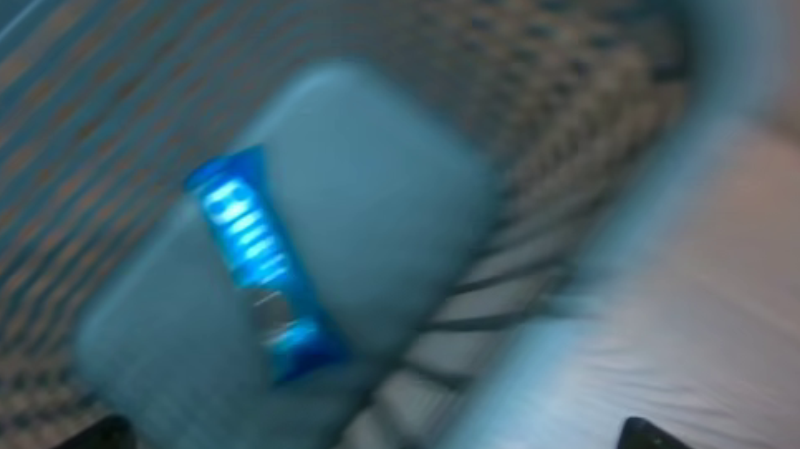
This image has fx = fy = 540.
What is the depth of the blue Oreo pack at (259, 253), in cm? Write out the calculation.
Real size ≈ 19.4 cm
Edges: (220, 158), (309, 370)
Size in pixels = sqrt((309 - 220)^2 + (370 - 158)^2) = 230 px
Depth = focal length * real size / size in pixels = 540 * 19.4 / 230 = 45.5 cm
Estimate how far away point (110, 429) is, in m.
0.09
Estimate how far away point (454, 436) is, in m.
0.19
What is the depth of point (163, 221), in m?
0.46
